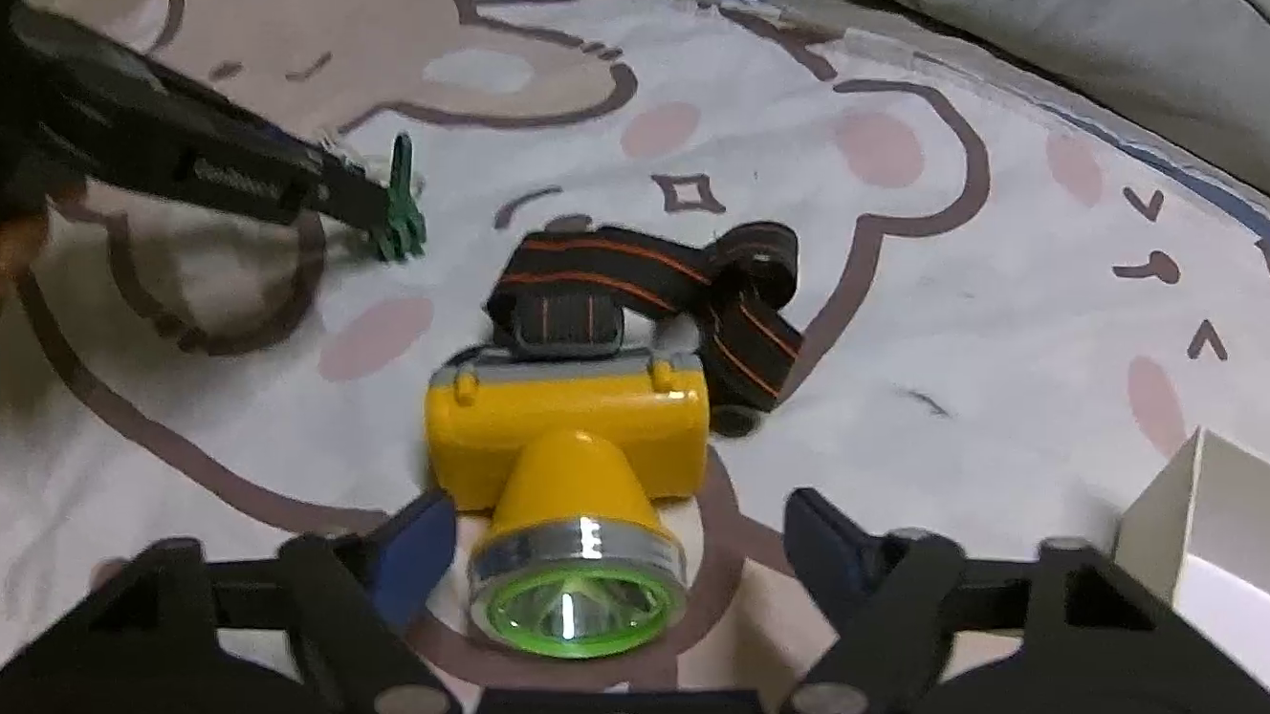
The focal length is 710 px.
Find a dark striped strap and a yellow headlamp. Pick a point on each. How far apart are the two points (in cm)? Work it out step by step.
Dark striped strap: pixel (560, 296), depth: about 19.5 cm
Yellow headlamp: pixel (571, 452), depth: about 17.1 cm
Offset across the image: about 3.9 cm
Depth offset = 19.5 - 17.1 = 2.4 cm
Straight-line distance = sqrt(offset across the image^2 + depth offset^2) = sqrt(3.9^2 + 2.4^2) = 4.6 cm
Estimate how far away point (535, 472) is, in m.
0.167
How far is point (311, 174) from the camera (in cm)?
17.8
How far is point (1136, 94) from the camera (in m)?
0.408
